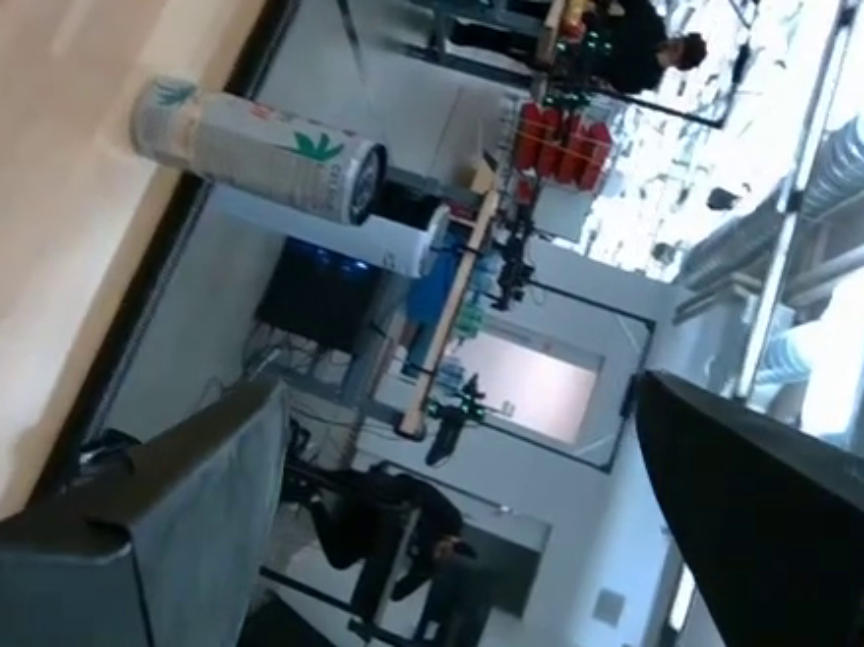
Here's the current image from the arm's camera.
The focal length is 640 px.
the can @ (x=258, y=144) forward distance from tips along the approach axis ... 29.9 centimetres
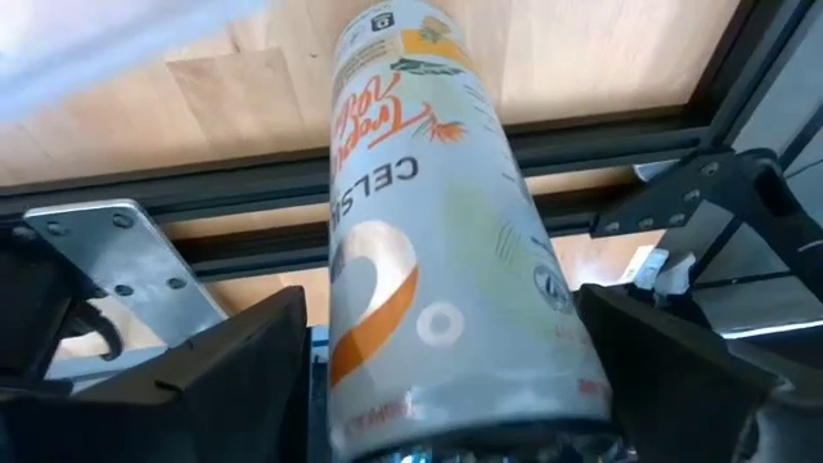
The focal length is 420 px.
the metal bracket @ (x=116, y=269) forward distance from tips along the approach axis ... 10.2 centimetres
